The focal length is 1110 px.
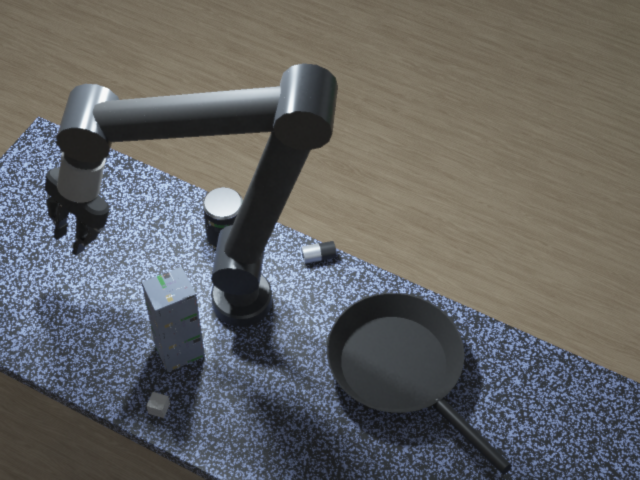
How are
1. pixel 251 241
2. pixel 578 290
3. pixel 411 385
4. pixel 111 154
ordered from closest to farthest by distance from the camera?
pixel 251 241 < pixel 411 385 < pixel 111 154 < pixel 578 290

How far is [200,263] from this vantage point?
2.087 meters

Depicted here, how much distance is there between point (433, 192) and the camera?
2.983 meters

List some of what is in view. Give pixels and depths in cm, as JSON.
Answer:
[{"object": "pan", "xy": [402, 360], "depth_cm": 196.8}, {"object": "can", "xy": [220, 211], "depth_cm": 202.1}]

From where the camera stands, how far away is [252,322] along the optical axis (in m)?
2.000

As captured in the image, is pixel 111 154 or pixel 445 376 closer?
pixel 445 376

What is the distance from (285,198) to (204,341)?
384 millimetres

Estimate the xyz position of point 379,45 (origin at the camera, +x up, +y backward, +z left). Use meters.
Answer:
(0.577, -3.300, -0.177)

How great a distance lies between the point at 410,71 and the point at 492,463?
1.678m

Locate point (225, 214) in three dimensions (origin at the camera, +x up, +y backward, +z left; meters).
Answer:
(0.046, -2.017, 0.171)

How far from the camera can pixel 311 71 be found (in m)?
1.575

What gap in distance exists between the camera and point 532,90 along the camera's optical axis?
3.204 meters

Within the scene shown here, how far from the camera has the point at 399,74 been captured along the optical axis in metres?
3.233

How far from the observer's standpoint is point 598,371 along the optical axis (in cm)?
196.6

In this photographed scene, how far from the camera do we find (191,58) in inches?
128.26

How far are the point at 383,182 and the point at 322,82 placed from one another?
1.440 m

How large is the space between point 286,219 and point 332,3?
2.731ft

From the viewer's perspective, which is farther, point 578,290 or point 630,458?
point 578,290
